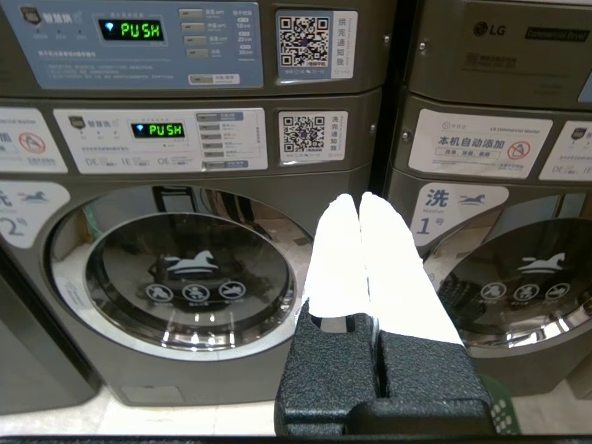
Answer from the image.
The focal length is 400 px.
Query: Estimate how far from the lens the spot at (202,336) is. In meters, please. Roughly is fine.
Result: It's roughly 0.97 meters from the lens.
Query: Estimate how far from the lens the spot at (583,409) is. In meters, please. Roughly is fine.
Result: It's roughly 1.23 meters from the lens.
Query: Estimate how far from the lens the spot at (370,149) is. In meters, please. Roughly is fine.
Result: It's roughly 0.66 meters from the lens.
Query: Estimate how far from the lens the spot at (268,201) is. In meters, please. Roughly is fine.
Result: It's roughly 0.70 meters from the lens.
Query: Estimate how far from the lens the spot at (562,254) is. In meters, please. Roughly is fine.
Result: It's roughly 0.79 meters from the lens.
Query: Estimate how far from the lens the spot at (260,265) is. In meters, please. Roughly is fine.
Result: It's roughly 0.84 meters from the lens.
